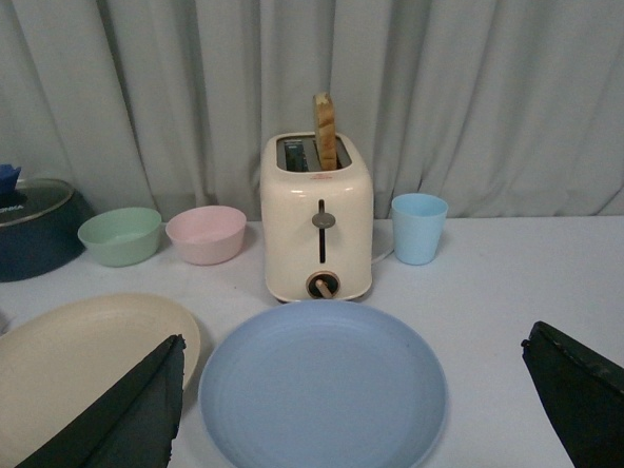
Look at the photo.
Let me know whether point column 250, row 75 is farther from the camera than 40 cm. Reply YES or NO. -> YES.
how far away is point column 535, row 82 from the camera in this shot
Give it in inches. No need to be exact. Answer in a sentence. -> In this image, the depth of point column 535, row 82 is roughly 23 in.
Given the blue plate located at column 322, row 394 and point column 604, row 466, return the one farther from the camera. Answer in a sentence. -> Out of the blue plate located at column 322, row 394 and point column 604, row 466, the one further from the camera is the blue plate located at column 322, row 394.
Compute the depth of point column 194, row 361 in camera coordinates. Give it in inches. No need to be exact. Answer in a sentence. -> From where the picture was taken, point column 194, row 361 is about 16 in away.
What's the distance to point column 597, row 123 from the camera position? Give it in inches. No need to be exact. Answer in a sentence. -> Relative to the camera, point column 597, row 123 sits at a depth of 24 in.
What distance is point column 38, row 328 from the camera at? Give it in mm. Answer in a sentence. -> Looking through the camera, point column 38, row 328 is about 456 mm away.
